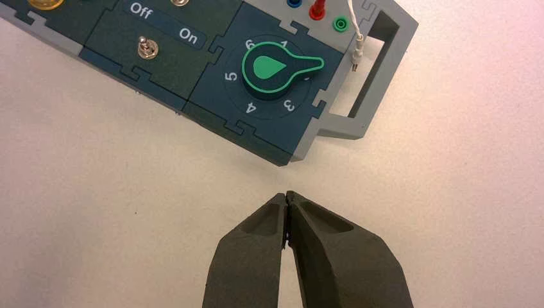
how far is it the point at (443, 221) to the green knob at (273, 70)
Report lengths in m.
0.27 m
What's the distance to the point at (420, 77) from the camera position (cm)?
33 cm
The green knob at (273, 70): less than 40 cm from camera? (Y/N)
Y
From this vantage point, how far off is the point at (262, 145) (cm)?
23 cm
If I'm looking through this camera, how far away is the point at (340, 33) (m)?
0.24 m
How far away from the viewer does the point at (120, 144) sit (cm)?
31 cm
